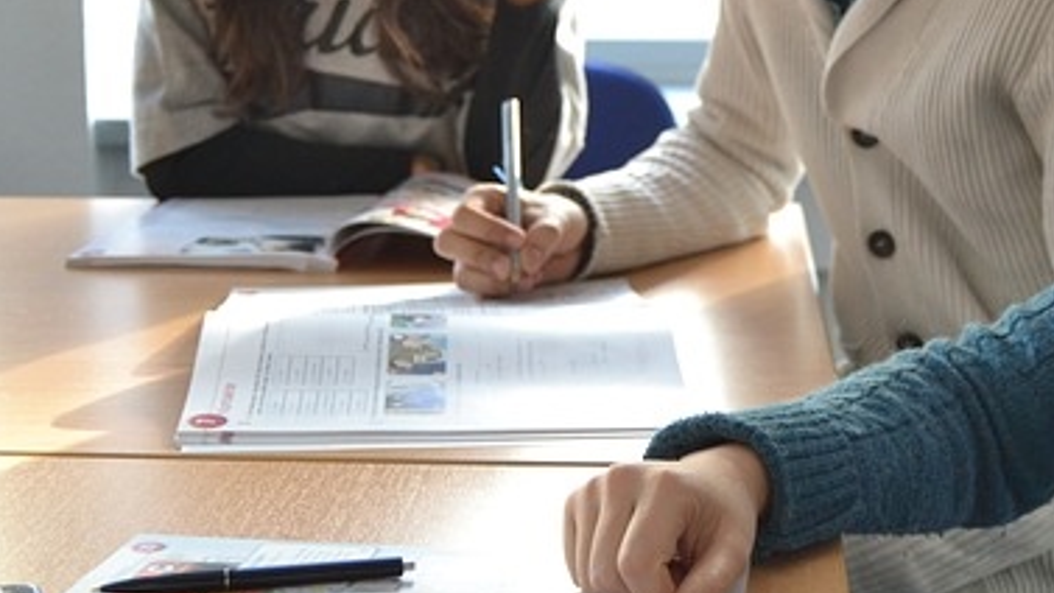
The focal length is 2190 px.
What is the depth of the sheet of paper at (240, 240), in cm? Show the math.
Opposite edges: (70, 255), (335, 253)
Actual span ≈ 24.1 cm
Span in pixels = √((335 - 70)² + (255 - 253)²) = 265 px
Distance = focal length × actual span / span in pixels = 2190 × 24.1 / 265 = 199.2 cm
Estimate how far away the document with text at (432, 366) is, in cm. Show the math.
Opposite edges: (188, 379), (683, 366)
Actual span ≈ 34.8 cm
Span in pixels = √((683 - 188)² + (379 - 366)²) = 495 px
Distance = focal length × actual span / span in pixels = 2190 × 34.8 / 495 = 154.0 cm
